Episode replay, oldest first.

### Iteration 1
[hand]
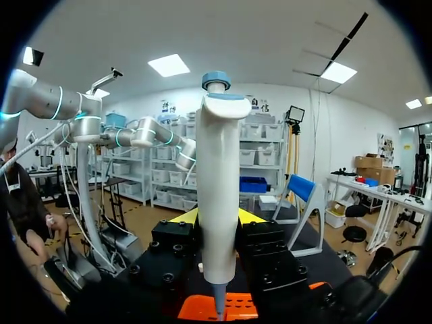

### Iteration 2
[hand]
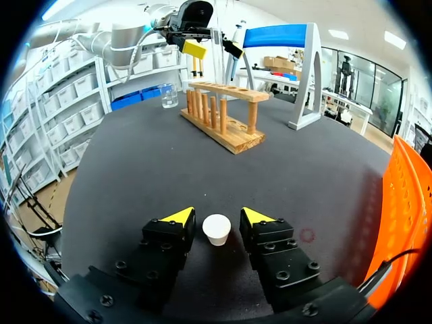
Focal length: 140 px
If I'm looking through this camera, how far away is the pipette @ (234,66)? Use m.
approx. 0.39 m
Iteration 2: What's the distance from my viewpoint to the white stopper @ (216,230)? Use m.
approx. 0.10 m
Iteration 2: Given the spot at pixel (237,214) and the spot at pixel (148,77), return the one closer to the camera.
the spot at pixel (237,214)
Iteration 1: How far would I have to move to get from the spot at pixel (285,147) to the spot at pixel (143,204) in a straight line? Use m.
approx. 2.86 m
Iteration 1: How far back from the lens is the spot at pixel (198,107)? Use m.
approx. 2.86 m
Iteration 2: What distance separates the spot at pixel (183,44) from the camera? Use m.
approx. 0.17 m
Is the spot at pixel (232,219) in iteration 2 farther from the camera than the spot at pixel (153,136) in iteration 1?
no
